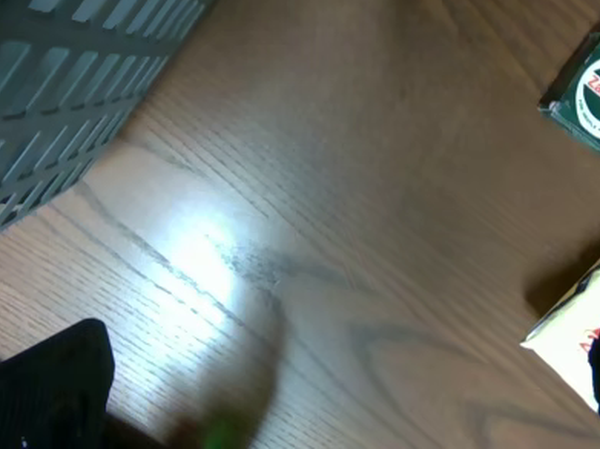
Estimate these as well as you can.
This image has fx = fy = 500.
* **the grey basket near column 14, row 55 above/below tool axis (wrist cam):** up 4.1 cm
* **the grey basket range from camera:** 14.0 cm
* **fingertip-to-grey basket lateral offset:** left 9.4 cm
